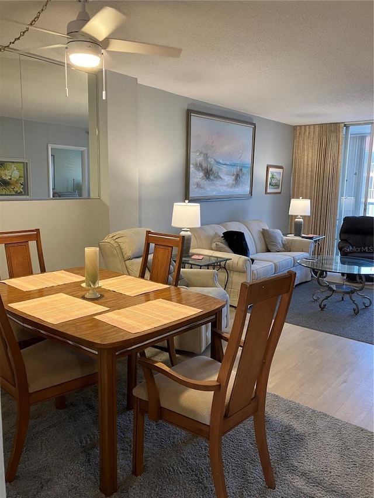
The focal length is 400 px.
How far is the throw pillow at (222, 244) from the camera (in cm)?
488.7
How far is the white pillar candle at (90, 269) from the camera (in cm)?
227.0
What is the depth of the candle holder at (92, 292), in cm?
226.8
